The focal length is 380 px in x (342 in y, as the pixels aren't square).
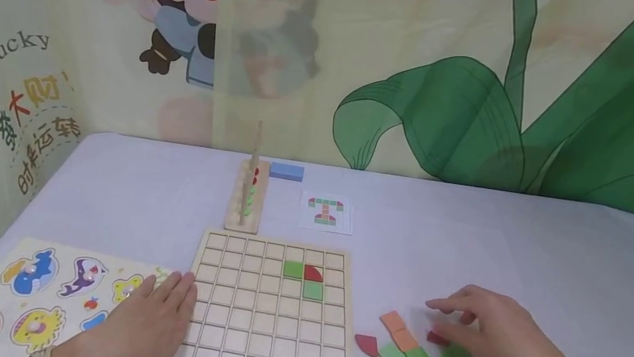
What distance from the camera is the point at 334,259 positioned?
56.9cm

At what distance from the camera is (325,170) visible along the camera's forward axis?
0.713 metres

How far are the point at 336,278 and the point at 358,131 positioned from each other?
0.286 m

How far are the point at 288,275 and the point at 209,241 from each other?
4.99 inches

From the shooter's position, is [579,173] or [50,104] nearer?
[50,104]

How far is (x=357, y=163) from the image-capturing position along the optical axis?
733 mm

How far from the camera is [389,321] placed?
20.36 inches

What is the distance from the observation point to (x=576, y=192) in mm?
771

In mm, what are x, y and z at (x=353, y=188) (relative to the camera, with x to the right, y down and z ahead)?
(63, 20, 701)

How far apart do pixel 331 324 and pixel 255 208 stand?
0.218 meters

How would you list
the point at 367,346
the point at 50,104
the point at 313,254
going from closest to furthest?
the point at 367,346 → the point at 313,254 → the point at 50,104

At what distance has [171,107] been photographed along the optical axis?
64.2 cm

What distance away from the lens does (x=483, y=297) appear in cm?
46.7

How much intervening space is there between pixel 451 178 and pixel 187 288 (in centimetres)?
54.4

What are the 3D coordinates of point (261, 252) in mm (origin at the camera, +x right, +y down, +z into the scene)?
(-81, 120, 550)

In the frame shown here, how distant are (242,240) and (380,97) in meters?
0.335

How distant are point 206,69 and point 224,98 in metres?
0.063

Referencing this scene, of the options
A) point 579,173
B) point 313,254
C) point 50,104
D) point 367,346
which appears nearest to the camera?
point 367,346

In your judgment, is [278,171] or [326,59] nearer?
[326,59]

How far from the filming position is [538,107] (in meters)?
0.655

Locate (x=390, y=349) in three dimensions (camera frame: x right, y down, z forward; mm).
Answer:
(86, 230, 489)

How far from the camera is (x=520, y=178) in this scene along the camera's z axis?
0.757m
